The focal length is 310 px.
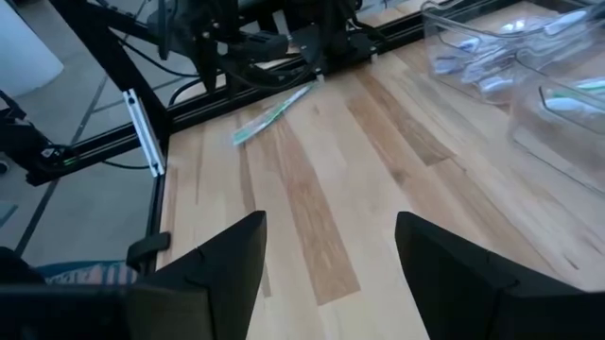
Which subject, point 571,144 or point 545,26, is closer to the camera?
point 571,144

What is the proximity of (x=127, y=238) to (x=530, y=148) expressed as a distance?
5.989 feet

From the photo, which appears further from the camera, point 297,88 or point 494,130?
point 297,88

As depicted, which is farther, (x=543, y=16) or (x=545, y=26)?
(x=543, y=16)

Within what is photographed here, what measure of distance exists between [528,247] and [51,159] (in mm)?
756

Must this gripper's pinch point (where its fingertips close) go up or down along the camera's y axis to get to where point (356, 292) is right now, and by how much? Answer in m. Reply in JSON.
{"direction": "down", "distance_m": 0.100}

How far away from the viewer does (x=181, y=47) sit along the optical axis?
1.220 feet

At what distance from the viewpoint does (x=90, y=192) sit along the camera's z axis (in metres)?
2.046

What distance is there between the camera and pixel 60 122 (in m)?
2.873

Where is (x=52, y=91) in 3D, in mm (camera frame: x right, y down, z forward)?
(-2893, -929, 3514)

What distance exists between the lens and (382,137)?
434mm

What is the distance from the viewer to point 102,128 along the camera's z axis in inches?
100.24

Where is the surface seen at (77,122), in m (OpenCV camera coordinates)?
(-2.042, -0.447, 2.764)

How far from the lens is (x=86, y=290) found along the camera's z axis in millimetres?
35

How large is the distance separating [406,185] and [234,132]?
30.8 cm

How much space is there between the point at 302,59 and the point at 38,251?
6.717ft

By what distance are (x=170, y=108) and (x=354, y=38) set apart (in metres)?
0.386

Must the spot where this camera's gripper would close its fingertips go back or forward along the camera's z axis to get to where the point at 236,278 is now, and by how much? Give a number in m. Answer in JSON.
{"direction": "back", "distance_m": 0.035}

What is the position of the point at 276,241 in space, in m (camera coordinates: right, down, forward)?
(-0.031, 0.083, 0.365)

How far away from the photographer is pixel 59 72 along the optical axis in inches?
145.80

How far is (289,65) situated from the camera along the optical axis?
1.982ft

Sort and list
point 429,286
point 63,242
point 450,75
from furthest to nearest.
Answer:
1. point 63,242
2. point 450,75
3. point 429,286

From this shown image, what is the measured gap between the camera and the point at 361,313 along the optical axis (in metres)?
0.286

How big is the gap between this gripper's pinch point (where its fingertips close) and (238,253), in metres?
0.043

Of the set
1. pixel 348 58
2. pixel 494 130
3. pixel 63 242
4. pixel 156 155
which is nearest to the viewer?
pixel 494 130

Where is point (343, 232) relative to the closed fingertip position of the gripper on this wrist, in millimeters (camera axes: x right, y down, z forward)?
(36, 51, 239)

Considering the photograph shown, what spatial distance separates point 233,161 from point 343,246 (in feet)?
0.766
